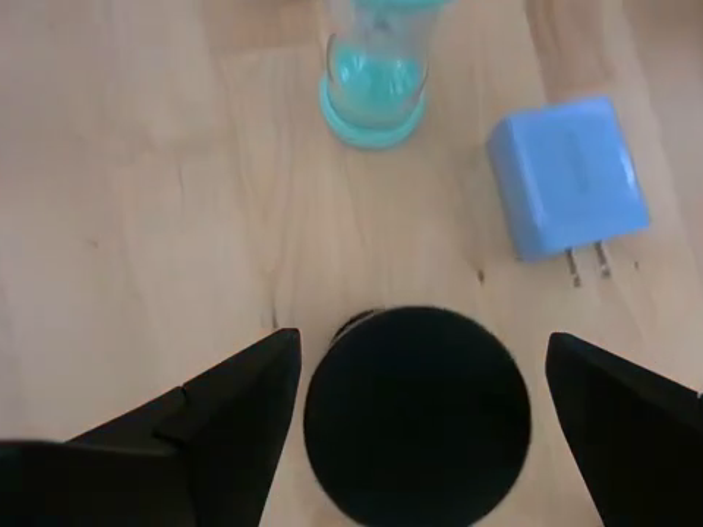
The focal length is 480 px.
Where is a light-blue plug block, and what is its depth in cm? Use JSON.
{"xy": [568, 174], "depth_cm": 17.3}
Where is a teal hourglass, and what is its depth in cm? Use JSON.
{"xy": [377, 88], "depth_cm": 16.3}
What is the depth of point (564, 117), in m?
0.177
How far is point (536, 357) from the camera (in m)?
0.196
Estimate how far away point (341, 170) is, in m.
0.197
